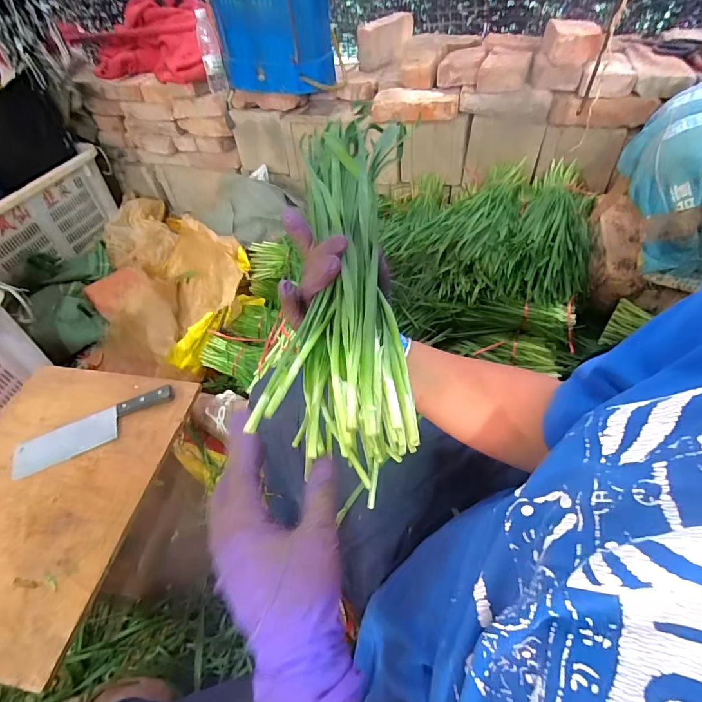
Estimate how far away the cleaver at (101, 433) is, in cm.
69.0
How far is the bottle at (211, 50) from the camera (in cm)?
133.2
